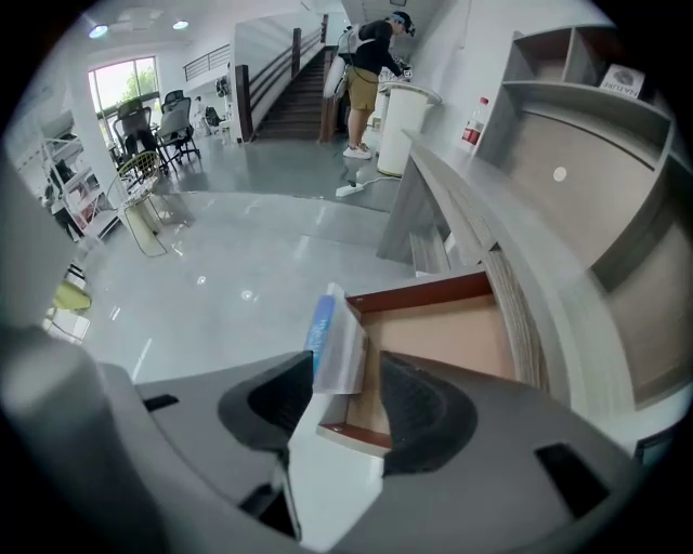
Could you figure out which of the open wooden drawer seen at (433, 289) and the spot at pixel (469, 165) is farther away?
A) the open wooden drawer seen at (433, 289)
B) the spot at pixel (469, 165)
B) the spot at pixel (469, 165)
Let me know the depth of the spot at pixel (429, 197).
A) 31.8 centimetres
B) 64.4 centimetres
B) 64.4 centimetres
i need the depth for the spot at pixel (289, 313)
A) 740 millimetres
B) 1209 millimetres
A) 740 millimetres
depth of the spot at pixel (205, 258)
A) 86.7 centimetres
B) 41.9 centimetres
A) 86.7 centimetres
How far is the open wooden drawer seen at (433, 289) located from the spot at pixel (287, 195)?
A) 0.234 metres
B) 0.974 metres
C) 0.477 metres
B) 0.974 metres
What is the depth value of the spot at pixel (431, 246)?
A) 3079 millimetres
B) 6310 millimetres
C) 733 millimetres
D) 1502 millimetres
C) 733 millimetres
